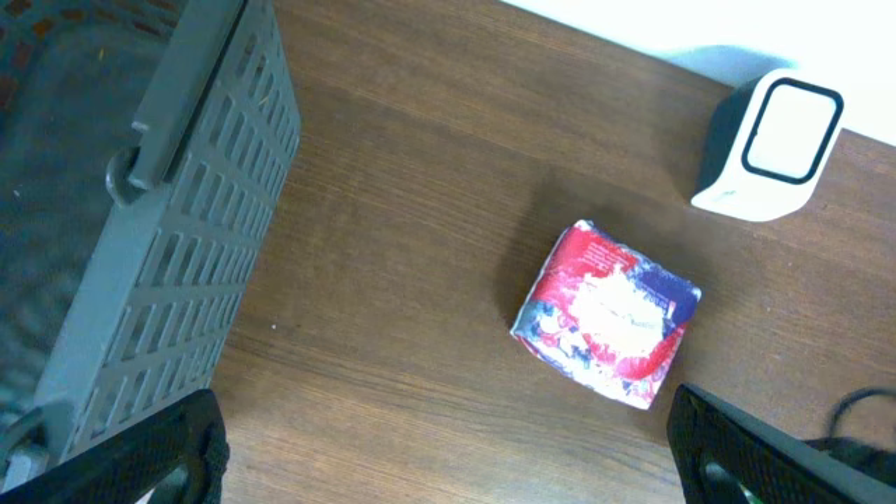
the grey basket at [150, 112] offset left or right of the fingertips: 11.1 centimeters left.
the grey basket at [150, 112] vertical displacement from gripper boresight, wrist camera: 4.5 centimeters up.
gripper approach offset of the grey basket at [150, 112]: 10.3 centimeters.
